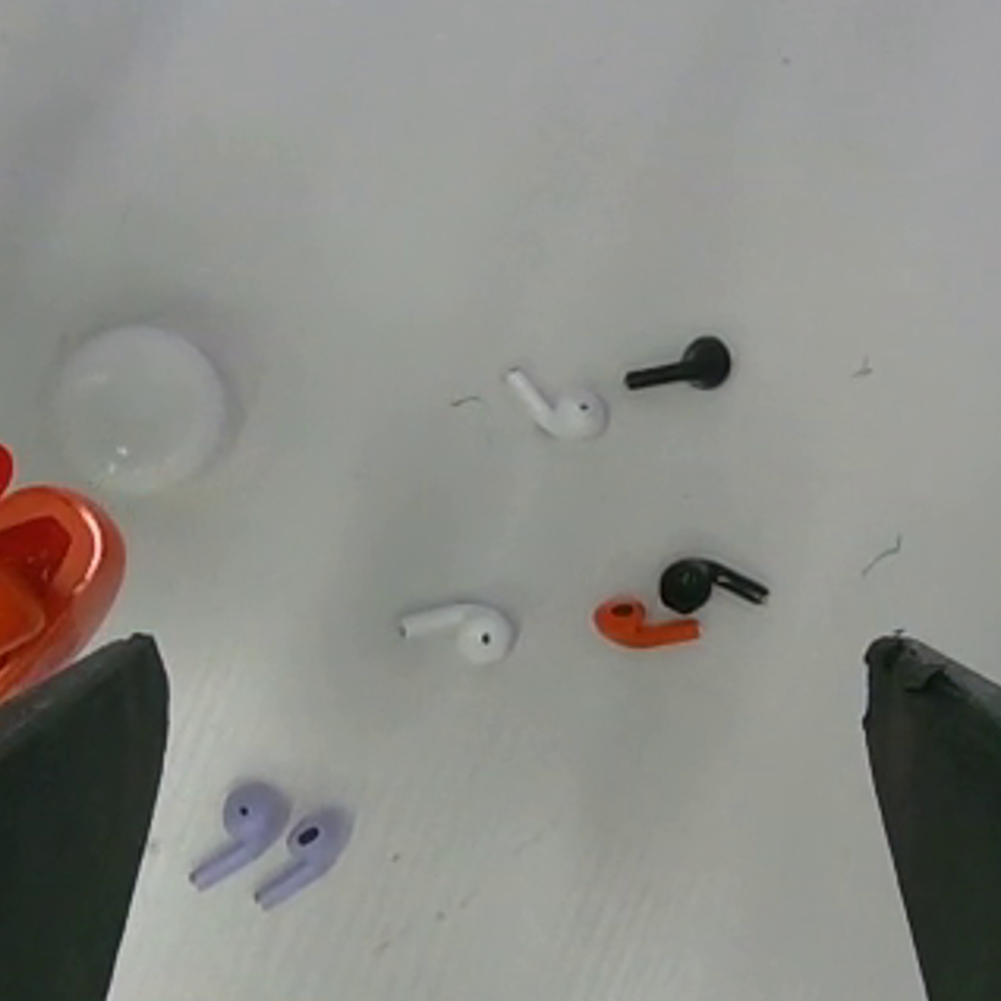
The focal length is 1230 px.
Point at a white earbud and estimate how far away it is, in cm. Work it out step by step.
Position in the image: (574, 417)
Edge pixels: (513, 396), (606, 424)
Apparent span = √((606 − 513)² + (424 − 396)²) = 97 px
Physical span ≈ 3.0 cm
Distance from the camera = focal length × physical span / apparent span = 1230 × 3.0 / 97 = 38.0 cm
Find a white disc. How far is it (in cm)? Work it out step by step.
Position in the image: (140, 407)
Edge pixels: (51, 409), (225, 409)
Apparent span = 225 − 51 = 174 px
Physical span ≈ 5.0 cm
Distance from the camera = focal length × physical span / apparent span = 1230 × 5.0 / 174 = 35.3 cm
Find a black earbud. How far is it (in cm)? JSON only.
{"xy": [687, 580], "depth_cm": 36.3}
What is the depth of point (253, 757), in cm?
35.5
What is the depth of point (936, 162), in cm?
39.8
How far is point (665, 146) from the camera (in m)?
0.394
